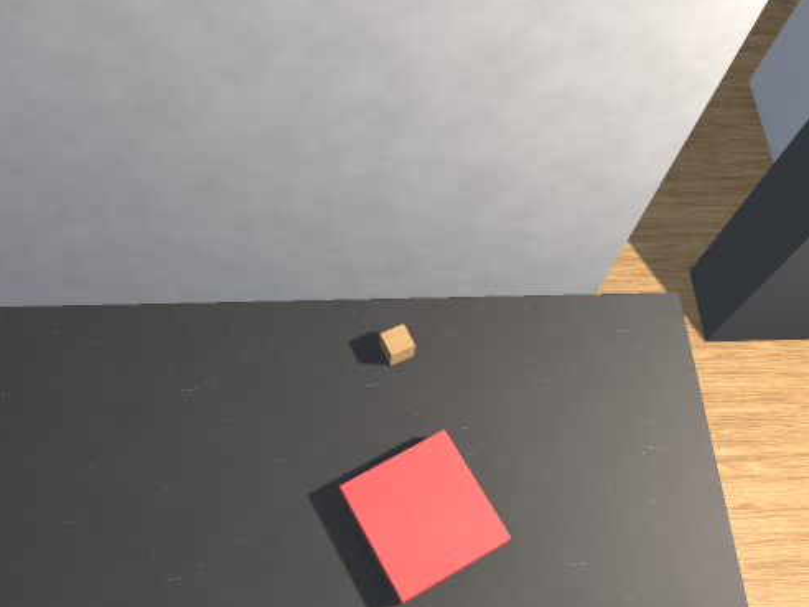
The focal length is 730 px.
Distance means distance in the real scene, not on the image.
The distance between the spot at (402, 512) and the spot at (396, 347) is 22.1 cm.
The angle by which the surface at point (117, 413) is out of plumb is 90 deg.
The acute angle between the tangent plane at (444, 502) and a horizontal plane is 0 deg.
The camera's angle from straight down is 28 deg.
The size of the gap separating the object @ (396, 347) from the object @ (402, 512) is 12.1 cm.
